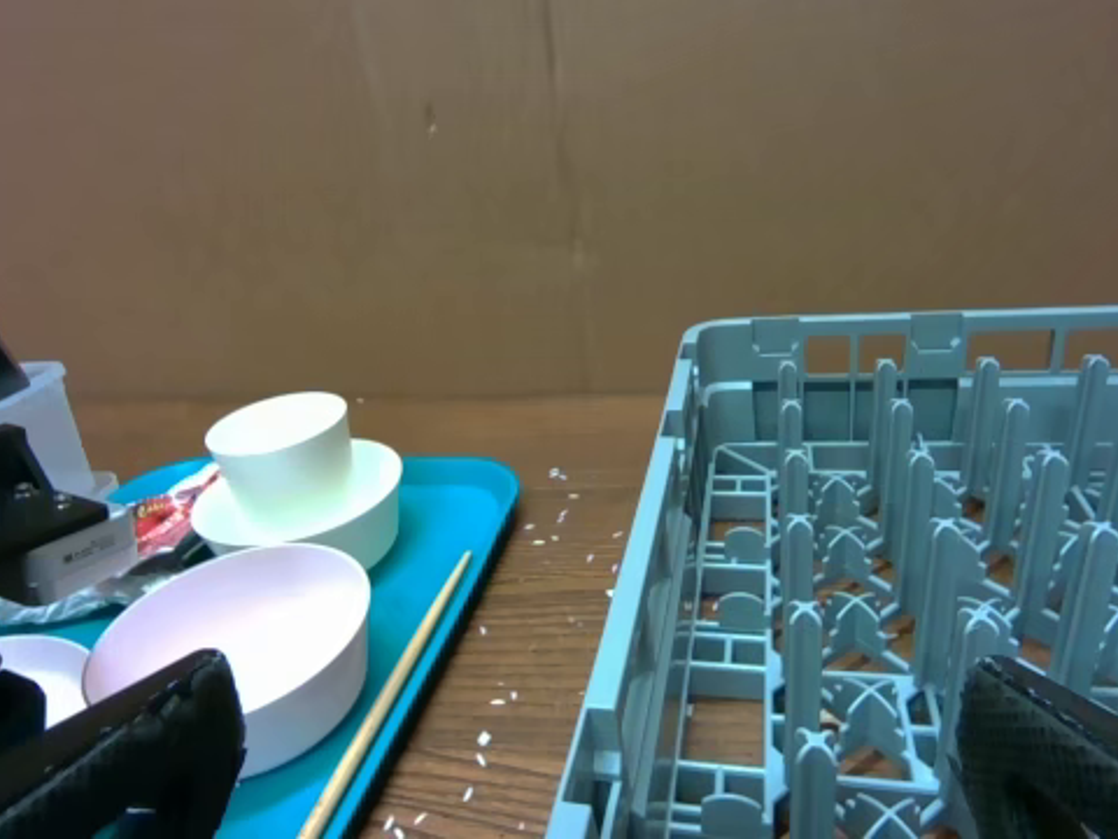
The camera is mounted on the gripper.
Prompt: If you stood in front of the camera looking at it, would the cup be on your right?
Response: Yes.

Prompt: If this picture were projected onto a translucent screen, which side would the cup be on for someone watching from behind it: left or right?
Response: Right.

